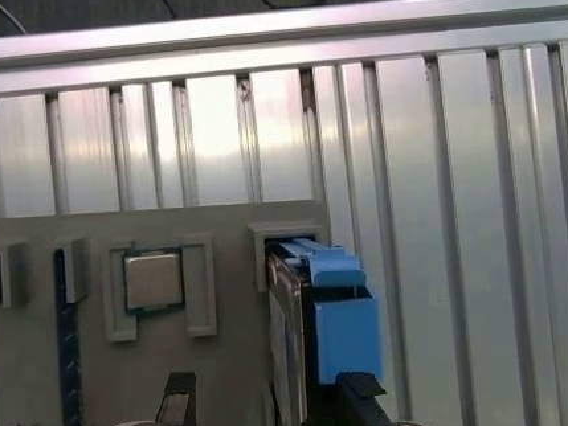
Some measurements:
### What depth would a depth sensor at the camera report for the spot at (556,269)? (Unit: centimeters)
35.1 cm

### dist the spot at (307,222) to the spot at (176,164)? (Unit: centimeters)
8.9 cm

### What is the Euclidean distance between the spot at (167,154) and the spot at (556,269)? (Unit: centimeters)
25.7 cm

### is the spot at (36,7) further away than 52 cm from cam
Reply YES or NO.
YES

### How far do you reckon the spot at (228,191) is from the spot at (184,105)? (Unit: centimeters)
6.1 cm

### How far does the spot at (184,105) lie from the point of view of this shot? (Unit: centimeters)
32.7 cm

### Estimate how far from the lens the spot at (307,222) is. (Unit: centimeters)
31.3 cm

